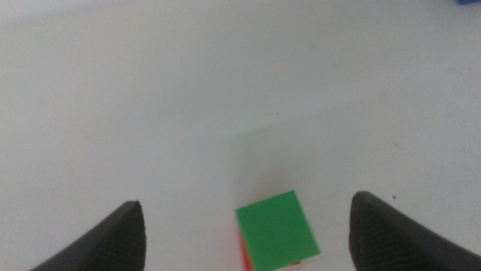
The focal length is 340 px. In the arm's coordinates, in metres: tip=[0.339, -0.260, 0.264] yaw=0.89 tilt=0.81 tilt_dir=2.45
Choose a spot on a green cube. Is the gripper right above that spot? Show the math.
Green cube: pixel (277, 230)
Spot straight below the gripper: (251, 254)
Gap right in the image ≈ 0.019 m
Gap up in the image ≈ 0.015 m
Image right, in the arm's axes = (cos(yaw), sin(yaw)) = (cos(0.89), sin(0.89)) = (0.629, 0.777)
Image up, in the arm's axes = (-sin(yaw), cos(yaw)) = (-0.777, 0.629)
Move = gap right × image right + gap up × image up = 0.019 × (0.629, 0.777) + 0.015 × (-0.777, 0.629) = (0.000, 0.024) m
New position = tip + move = (0.339, -0.260) + (0.000, 0.024) = (0.339, -0.236) m
Length of the move = √(0.000² + 0.024²) = 0.024 m
Lined up (within 0.02 m)? 0.024 ≥ 0.02, so no
